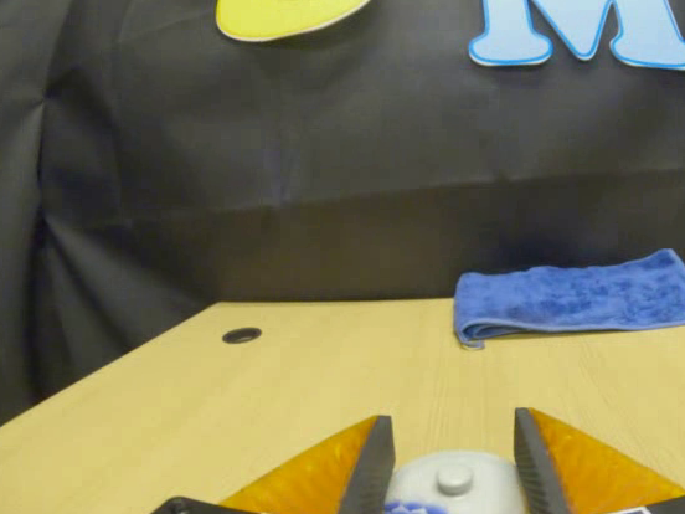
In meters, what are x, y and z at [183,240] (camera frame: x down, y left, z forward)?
(-0.033, 0.299, 0.697)

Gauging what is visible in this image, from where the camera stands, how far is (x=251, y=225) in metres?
0.659

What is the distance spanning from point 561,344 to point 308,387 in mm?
285

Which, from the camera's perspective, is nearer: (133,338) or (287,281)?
(287,281)

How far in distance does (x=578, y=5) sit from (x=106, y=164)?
907 millimetres

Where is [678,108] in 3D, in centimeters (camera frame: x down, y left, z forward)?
(-26.9, -49.9, 40.8)

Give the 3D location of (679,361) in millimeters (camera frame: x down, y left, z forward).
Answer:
(124, -321, 273)

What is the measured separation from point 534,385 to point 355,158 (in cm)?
43.8

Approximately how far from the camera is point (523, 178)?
53.0 centimetres

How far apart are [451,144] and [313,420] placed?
18.01 inches

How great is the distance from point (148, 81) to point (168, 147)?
0.166m

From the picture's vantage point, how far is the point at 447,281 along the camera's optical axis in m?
0.609

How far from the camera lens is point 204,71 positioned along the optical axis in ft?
2.006

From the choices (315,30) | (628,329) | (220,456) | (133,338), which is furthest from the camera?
(133,338)

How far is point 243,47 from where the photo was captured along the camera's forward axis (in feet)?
1.937

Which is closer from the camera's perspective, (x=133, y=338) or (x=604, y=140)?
(x=604, y=140)

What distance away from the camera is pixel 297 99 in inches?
23.24

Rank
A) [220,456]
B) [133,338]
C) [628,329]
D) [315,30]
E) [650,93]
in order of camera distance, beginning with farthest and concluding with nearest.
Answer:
[133,338], [315,30], [650,93], [628,329], [220,456]

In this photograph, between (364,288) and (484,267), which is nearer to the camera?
(484,267)

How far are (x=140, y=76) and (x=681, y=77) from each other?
0.961 metres

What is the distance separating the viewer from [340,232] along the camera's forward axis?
62.6 centimetres

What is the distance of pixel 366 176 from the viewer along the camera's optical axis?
591 millimetres

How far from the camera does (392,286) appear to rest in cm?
63.4
